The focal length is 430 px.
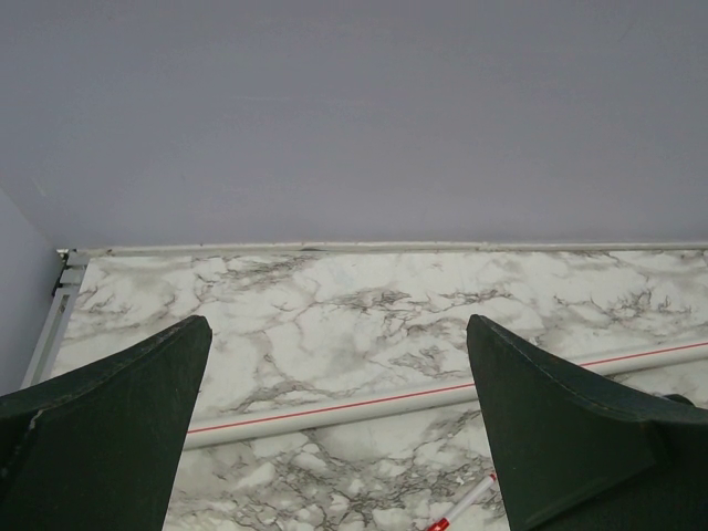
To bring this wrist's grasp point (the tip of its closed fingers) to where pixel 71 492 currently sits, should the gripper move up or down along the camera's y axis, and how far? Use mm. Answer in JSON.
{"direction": "down", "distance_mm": 22}

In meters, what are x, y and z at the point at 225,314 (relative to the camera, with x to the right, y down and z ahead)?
(-0.170, 0.056, 0.556)

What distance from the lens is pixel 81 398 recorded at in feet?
0.267

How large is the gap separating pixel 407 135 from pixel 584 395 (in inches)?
17.42

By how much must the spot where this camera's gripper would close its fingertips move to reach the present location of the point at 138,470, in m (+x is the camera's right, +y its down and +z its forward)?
(-0.045, 0.029, -0.047)

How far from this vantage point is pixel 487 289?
60.4 centimetres

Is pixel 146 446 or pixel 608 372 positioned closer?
pixel 146 446

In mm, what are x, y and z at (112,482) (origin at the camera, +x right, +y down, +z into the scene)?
(-52, 45, 91)

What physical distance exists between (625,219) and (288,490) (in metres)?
0.589

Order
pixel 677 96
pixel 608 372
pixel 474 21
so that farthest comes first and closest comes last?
pixel 608 372
pixel 677 96
pixel 474 21

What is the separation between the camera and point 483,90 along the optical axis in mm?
441

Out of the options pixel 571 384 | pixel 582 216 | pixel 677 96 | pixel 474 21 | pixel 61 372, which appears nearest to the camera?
pixel 571 384

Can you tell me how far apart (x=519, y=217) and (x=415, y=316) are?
0.696ft

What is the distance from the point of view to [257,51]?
1.298 feet

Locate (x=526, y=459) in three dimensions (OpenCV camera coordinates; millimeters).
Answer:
(38, 43, 98)

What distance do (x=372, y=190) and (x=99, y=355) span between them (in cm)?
38.9

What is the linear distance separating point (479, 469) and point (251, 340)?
303 mm

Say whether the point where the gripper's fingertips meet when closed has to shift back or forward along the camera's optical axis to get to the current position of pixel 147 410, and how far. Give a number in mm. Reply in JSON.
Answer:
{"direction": "back", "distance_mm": 43}

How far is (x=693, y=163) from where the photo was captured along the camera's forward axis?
549 mm

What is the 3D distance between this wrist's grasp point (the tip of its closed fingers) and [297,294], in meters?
0.437

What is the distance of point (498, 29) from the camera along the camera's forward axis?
38.5cm

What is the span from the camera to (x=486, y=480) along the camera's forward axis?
458mm

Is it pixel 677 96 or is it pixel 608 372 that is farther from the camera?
pixel 608 372

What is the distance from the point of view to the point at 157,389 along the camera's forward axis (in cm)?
11.1

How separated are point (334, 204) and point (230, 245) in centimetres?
16.6

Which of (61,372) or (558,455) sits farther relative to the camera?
(61,372)

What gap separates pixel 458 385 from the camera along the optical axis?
521mm
